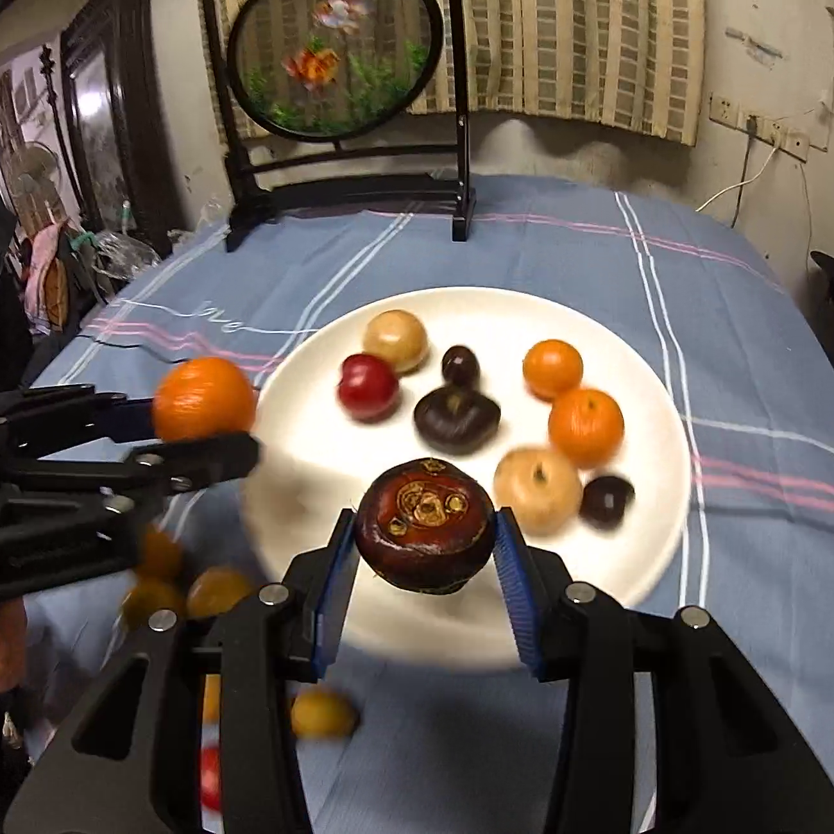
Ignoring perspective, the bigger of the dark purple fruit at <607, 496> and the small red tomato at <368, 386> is the small red tomato.
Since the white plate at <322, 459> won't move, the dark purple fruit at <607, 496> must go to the left in the image to meet it.
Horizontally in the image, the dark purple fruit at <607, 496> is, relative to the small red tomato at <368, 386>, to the right.
